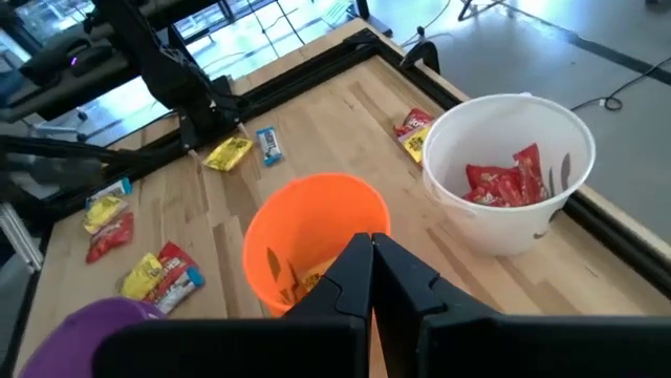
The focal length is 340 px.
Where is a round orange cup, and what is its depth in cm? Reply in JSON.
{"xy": [327, 206], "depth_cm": 38.5}
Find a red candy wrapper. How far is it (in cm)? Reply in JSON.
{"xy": [112, 236], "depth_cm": 56.3}
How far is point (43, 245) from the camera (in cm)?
62.0
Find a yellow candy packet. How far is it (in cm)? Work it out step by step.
Position in the image: (232, 150)
Edges: (213, 168), (243, 138)
Size in the image = √((243 - 213)² + (168 - 138)²) = 42 px
True size ≈ 7.6 cm
Distance from the camera = focal length × true size / size in the image = 340 × 7.6 / 42 = 61.5 cm
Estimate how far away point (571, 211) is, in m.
0.37
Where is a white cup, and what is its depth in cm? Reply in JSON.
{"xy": [488, 127], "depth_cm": 38.1}
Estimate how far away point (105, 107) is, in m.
3.03
